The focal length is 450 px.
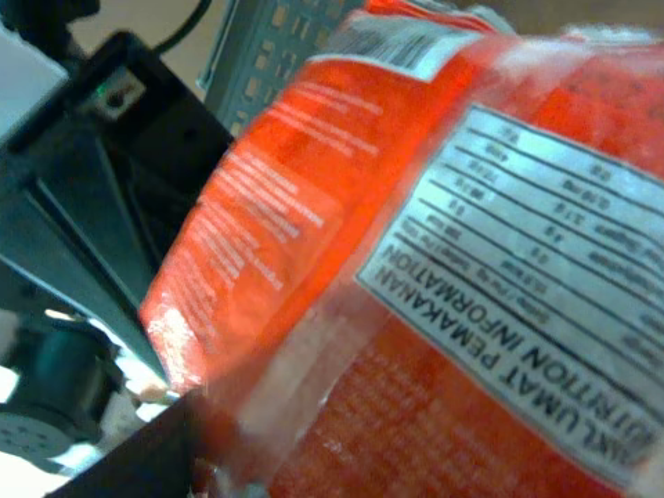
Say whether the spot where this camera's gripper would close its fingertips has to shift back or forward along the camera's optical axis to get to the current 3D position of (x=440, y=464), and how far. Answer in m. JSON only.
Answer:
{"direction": "back", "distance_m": 0.034}

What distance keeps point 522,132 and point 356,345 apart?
0.136ft

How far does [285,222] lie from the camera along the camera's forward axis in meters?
0.08

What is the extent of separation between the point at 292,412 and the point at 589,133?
0.200ft

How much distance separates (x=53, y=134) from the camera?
12.9cm

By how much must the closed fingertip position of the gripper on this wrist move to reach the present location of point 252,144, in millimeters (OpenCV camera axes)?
(-17, -57, 1)

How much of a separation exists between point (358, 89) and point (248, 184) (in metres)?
0.03

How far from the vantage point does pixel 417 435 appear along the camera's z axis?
0.06m

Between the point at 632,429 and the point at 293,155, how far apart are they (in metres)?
0.07

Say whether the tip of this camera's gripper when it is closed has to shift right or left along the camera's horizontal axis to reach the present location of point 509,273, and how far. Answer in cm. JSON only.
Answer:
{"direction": "right", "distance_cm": 2.4}

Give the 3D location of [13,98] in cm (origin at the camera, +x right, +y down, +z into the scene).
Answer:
(-9.6, -4.5, 13.5)

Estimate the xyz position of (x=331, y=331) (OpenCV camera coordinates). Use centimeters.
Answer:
(0.0, 1.3, 7.3)

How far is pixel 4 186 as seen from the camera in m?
0.12

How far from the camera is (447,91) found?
0.08 meters

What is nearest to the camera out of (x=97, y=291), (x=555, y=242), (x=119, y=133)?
(x=555, y=242)

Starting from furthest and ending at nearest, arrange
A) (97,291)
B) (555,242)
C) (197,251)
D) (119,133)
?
(119,133) > (97,291) > (197,251) > (555,242)

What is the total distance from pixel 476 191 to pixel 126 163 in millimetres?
113

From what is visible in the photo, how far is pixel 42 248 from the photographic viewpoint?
12.6cm

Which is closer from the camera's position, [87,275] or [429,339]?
[429,339]

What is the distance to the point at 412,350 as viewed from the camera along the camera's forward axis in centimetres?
6.6

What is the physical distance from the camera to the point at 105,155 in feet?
0.42

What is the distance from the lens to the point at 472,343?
0.205 ft

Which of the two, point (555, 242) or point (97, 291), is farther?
point (97, 291)

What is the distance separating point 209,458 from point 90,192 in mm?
85

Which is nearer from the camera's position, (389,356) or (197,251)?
(389,356)

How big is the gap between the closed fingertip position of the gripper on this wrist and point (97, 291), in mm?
73

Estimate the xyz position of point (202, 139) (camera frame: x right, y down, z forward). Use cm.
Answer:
(-4.9, -4.1, 16.9)
